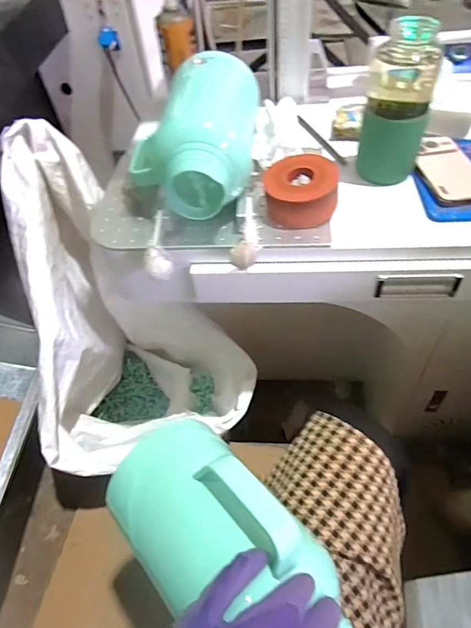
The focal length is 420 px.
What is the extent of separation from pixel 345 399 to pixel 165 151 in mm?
846

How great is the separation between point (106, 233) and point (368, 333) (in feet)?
2.432

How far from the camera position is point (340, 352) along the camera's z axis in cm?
113.3

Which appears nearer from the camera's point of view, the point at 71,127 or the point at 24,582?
the point at 24,582

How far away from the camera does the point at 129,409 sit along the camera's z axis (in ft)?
3.593

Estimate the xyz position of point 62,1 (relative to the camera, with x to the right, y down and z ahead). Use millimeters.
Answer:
(-476, -860, 1185)

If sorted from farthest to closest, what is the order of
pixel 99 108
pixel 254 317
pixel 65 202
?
pixel 99 108, pixel 254 317, pixel 65 202

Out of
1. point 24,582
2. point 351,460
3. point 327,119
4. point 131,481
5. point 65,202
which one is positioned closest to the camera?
point 131,481

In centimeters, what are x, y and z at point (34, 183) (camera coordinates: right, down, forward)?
(-42.7, -27.6, 90.1)

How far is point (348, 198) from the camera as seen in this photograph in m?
0.589

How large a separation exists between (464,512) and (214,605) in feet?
2.198

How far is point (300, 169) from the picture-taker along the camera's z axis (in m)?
0.560

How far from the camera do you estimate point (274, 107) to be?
2.062ft

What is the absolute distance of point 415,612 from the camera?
1.692 ft

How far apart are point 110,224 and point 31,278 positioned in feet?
0.892

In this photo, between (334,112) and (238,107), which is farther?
(334,112)

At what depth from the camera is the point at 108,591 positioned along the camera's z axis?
2.608 feet

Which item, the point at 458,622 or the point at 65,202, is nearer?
the point at 458,622

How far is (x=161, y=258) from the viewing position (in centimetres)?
54.3

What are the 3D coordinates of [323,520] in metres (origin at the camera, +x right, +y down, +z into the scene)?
(0.087, 0.205, 0.408)

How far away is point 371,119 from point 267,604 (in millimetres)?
573

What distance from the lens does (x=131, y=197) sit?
1.936ft

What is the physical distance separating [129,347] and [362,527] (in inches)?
34.87
